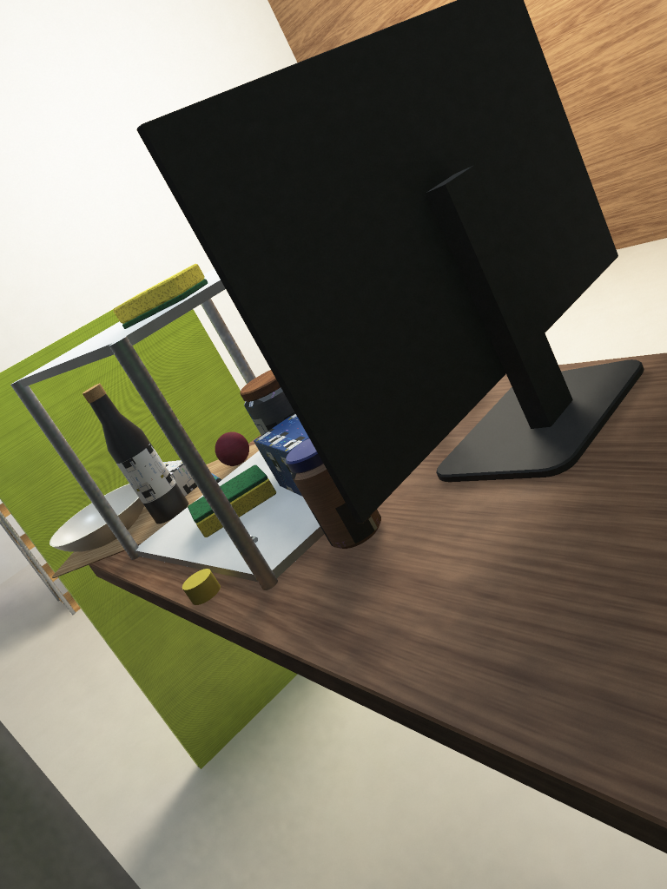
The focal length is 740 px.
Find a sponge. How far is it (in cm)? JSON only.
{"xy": [239, 495], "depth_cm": 97.0}
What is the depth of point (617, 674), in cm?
45.4
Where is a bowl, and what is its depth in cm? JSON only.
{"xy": [95, 520], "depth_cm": 128.7}
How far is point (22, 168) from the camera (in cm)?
368.7
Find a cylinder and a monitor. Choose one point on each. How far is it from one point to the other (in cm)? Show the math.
Cylinder: pixel (201, 587), depth: about 82.4 cm
Monitor: pixel (406, 245), depth: about 68.8 cm
Offset in the image plane: about 40.8 cm
Depth offset = 82.4 - 68.8 = 13.6 cm
Total distance = sqrt(offset in the image plane^2 + depth offset^2) = sqrt(40.8^2 + 13.6^2) = 43.0 cm
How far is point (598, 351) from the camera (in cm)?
259.9
